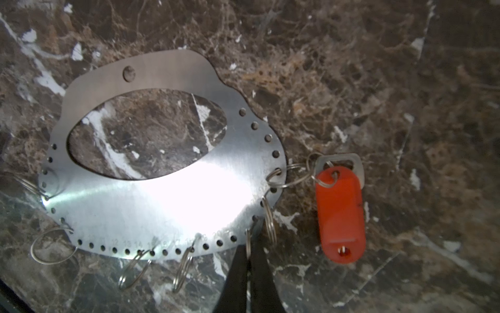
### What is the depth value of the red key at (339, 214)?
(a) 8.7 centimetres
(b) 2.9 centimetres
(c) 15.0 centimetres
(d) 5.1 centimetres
a

